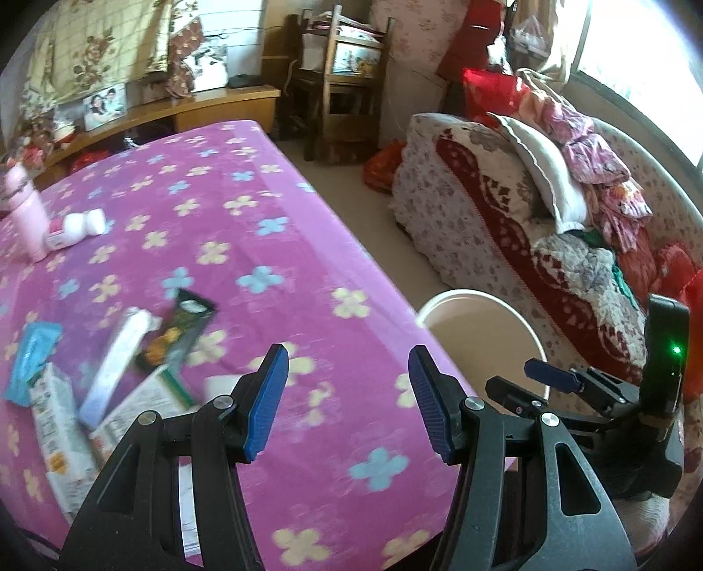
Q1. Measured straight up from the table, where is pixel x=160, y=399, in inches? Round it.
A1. 1 inch

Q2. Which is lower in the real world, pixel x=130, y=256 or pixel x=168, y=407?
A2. pixel x=130, y=256

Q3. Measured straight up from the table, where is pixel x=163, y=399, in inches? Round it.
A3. 1 inch

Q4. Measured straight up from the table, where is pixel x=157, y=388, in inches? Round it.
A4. 1 inch

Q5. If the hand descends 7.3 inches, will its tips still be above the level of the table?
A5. nope

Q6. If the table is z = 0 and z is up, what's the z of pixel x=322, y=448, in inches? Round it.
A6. 0 inches

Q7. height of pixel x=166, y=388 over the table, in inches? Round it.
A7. 1 inch

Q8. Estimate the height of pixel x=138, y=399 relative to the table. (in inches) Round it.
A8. 1 inch

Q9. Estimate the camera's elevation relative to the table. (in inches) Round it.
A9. 9 inches

